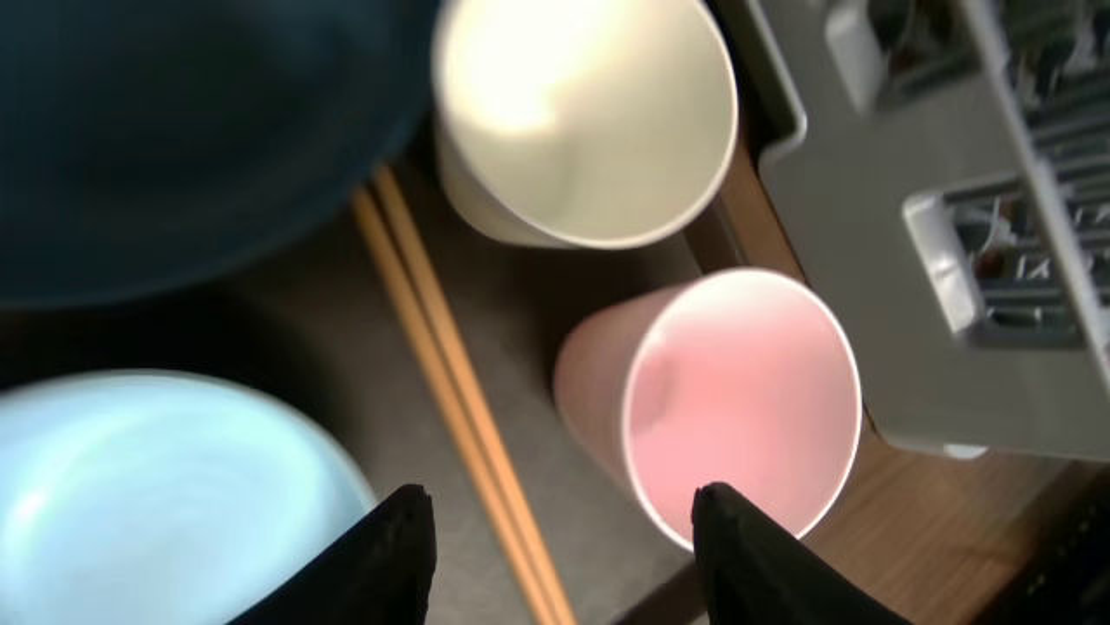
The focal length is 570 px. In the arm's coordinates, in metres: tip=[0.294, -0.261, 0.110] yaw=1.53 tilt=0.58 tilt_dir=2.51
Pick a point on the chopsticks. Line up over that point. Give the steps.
Chopsticks: pixel (455, 398)
Spot straight below the gripper: (446, 412)
Error right in the picture: about 0.003 m
Error up in the picture: about 0.004 m
Picture right, in the arm's axes = (cos(yaw), sin(yaw)) = (cos(1.53), sin(1.53)) = (0.041, 0.999)
Picture up, in the arm's axes = (-sin(yaw), cos(yaw)) = (-0.999, 0.041)
Move = error right * picture right + error up * picture up = 0.003 * (0.041, 0.999) + 0.004 * (-0.999, 0.041) = (-0.004, 0.003) m
Target = tip + move = (0.294, -0.261) + (-0.004, 0.003) = (0.290, -0.258) m
Distance to move = sqrt((-0.004)^2 + 0.003^2) = 0.005 m
Already lined up (within 0.02 m)? 0.005 < 0.02, so yes
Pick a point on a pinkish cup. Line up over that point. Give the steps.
Pinkish cup: pixel (737, 403)
Spot straight below the gripper: (446, 412)
Error right in the picture: about 0.091 m
Error up in the picture: about 0.006 m
Picture right, in the arm's axes = (cos(yaw), sin(yaw)) = (cos(1.53), sin(1.53)) = (0.041, 0.999)
Picture up, in the arm's axes = (-sin(yaw), cos(yaw)) = (-0.999, 0.041)
Move = error right * picture right + error up * picture up = 0.091 * (0.041, 0.999) + 0.006 * (-0.999, 0.041) = (-0.002, 0.091) m
Target = tip + move = (0.294, -0.261) + (-0.002, 0.091) = (0.292, -0.170) m
Distance to move = sqrt((-0.002)^2 + 0.091^2) = 0.091 m
Already lined up (within 0.02 m)? 0.091 >= 0.02, so no
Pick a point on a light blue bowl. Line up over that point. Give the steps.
Light blue bowl: pixel (156, 504)
Spot straight below the gripper: (446, 412)
Error right in the picture: about -0.088 m
Error up in the picture: about -0.025 m
Picture right, in the arm's axes = (cos(yaw), sin(yaw)) = (cos(1.53), sin(1.53)) = (0.041, 0.999)
Picture up, in the arm's axes = (-sin(yaw), cos(yaw)) = (-0.999, 0.041)
Move = error right * picture right + error up * picture up = -0.088 * (0.041, 0.999) + (-0.025) * (-0.999, 0.041) = (0.021, -0.089) m
Target = tip + move = (0.294, -0.261) + (0.021, -0.089) = (0.315, -0.350) m
Distance to move = sqrt(0.021^2 + (-0.089)^2) = 0.091 m
Already lined up (within 0.02 m)? 0.091 >= 0.02, so no
